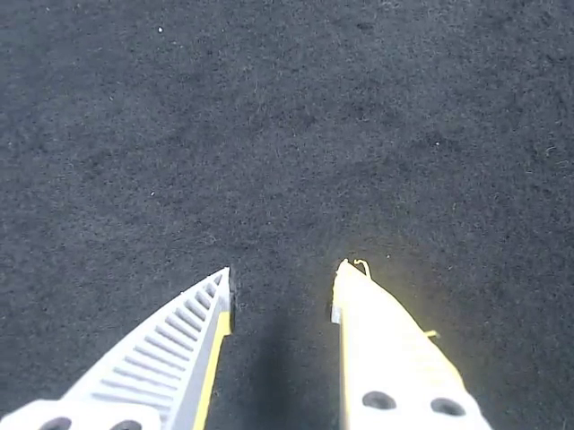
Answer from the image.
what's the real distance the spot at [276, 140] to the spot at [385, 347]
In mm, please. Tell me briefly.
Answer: Around 107mm.
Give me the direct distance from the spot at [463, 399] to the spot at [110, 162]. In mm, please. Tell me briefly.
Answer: 151mm
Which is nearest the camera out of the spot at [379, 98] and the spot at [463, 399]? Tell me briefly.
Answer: Should be the spot at [463, 399].
